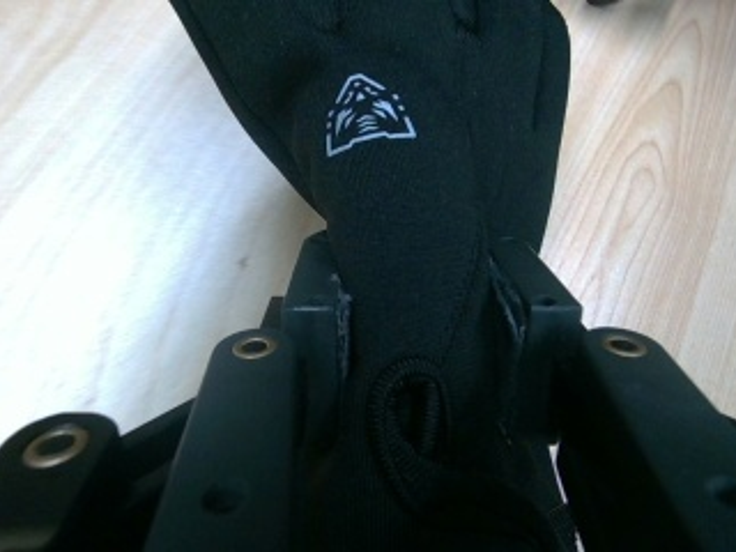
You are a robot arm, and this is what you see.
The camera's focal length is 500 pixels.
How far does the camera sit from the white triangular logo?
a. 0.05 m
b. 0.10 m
b. 0.10 m
